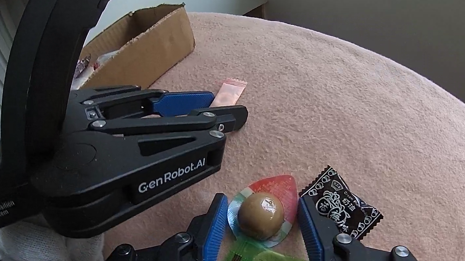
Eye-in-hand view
compared to the round brown candy at <262, 212>, the cardboard box at <154, 39> is more to the left in this shot.
The horizontal direction the cardboard box at <154, 39> must move in the image to reach the pink cloth at <324, 100> is right.
In image terms, the vertical direction the cardboard box at <154, 39> must move to reach the round brown candy at <262, 212> is down.
